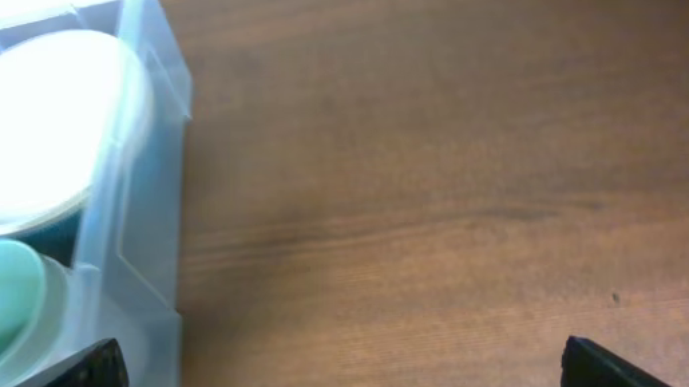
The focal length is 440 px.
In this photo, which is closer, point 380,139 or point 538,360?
point 538,360

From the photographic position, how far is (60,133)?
16.13 inches

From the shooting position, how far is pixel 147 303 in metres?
0.280

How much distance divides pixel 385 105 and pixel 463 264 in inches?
6.79

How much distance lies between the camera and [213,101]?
44.8 cm

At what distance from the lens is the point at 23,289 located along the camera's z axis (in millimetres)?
234

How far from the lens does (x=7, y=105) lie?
15.94 inches

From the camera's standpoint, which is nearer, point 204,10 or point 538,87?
point 538,87

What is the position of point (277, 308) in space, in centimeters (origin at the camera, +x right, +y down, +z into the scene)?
(-5.0, 8.6, 32.2)

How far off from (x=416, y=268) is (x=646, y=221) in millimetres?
173

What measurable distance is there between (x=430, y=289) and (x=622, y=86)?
0.260 meters

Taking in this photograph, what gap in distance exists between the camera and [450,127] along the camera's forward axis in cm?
39.2

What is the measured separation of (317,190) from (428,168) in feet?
0.316

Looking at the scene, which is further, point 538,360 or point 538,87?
point 538,87

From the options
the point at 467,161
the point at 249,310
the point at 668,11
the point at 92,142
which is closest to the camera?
the point at 249,310

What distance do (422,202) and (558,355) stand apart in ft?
0.472

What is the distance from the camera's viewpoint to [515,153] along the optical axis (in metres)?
0.369

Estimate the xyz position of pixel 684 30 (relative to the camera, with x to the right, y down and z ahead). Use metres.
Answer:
(0.322, -0.154, 0.420)

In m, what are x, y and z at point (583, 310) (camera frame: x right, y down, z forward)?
(0.163, 0.079, 0.295)

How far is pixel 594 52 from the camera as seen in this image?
41.8 cm

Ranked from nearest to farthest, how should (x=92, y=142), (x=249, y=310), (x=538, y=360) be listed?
1. (x=538, y=360)
2. (x=249, y=310)
3. (x=92, y=142)

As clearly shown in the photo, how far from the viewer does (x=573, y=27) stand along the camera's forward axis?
441 mm

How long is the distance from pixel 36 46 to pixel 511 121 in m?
0.442
